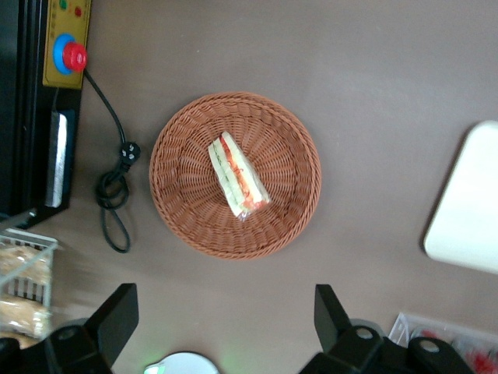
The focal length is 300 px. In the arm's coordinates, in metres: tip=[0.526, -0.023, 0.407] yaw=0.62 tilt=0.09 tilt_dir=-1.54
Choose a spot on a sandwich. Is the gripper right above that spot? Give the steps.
Sandwich: pixel (237, 175)
Where the gripper would land: (251, 178)
Error right in the picture: about -0.022 m
Error up in the picture: about 0.002 m
Picture right, in the arm's axes = (cos(yaw), sin(yaw)) = (cos(0.62), sin(0.62)) = (0.814, 0.581)
Picture up, in the arm's axes = (-sin(yaw), cos(yaw)) = (-0.581, 0.814)
Move = error right * picture right + error up * picture up = -0.022 * (0.814, 0.581) + 0.002 * (-0.581, 0.814) = (-0.019, -0.011) m
Goal = tip + move = (0.526, -0.023) + (-0.019, -0.011) = (0.507, -0.034) m
Distance to move = sqrt((-0.019)^2 + (-0.011)^2) = 0.022 m
Lined up (within 0.02 m)? 0.022 >= 0.02, so no
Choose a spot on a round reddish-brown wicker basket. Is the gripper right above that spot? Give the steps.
Round reddish-brown wicker basket: pixel (187, 195)
Where the gripper would land: (251, 178)
Error right in the picture: about -0.125 m
Error up in the picture: about -0.051 m
Picture right, in the arm's axes = (cos(yaw), sin(yaw)) = (cos(0.62), sin(0.62)) = (0.814, 0.581)
Picture up, in the arm's axes = (-sin(yaw), cos(yaw)) = (-0.581, 0.814)
Move = error right * picture right + error up * picture up = -0.125 * (0.814, 0.581) + (-0.051) * (-0.581, 0.814) = (-0.072, -0.114) m
Goal = tip + move = (0.526, -0.023) + (-0.072, -0.114) = (0.454, -0.137) m
Distance to move = sqrt((-0.072)^2 + (-0.114)^2) = 0.135 m
Lined up (within 0.02 m)? 0.135 >= 0.02, so no
